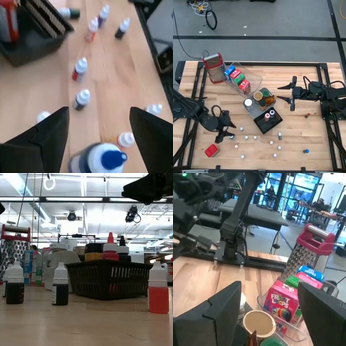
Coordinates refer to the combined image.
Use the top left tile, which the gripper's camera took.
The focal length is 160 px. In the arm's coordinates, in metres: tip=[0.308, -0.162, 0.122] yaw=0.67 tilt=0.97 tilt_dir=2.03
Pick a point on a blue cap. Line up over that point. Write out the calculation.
Blue cap: pixel (102, 161)
Where the gripper would land: (66, 152)
Error right in the picture: about 0.012 m
Error up in the picture: about -0.026 m
Picture right, in the arm's axes = (cos(yaw), sin(yaw)) = (cos(0.67), sin(0.67)) = (0.784, 0.621)
Picture up, in the arm's axes = (-sin(yaw), cos(yaw)) = (-0.621, 0.784)
Move = error right * picture right + error up * picture up = 0.012 * (0.784, 0.621) + (-0.026) * (-0.621, 0.784) = (0.026, -0.013) m
Goal = tip + move = (0.308, -0.162) + (0.026, -0.013) = (0.334, -0.175) m
Distance to move = sqrt(0.026^2 + (-0.013)^2) = 0.029 m
Lined up before moving (within 0.02 m)? 0.029 >= 0.02, so no
